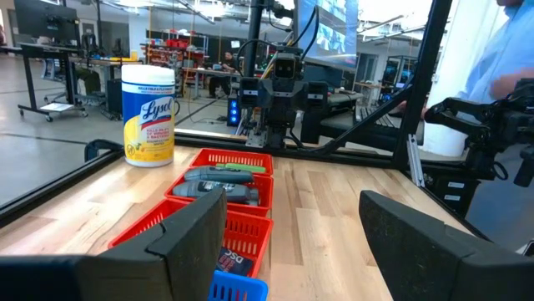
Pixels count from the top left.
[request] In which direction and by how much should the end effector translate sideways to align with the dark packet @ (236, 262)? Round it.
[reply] That's 5 centimeters left.
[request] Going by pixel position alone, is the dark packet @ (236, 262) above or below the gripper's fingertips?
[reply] The dark packet @ (236, 262) appears below the gripper's fingertips in the 2D image.
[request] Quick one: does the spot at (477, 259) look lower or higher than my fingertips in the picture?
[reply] The spot at (477, 259) is lower in the picture.
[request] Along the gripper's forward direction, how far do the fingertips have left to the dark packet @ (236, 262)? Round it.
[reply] Estimated 17 centimeters.
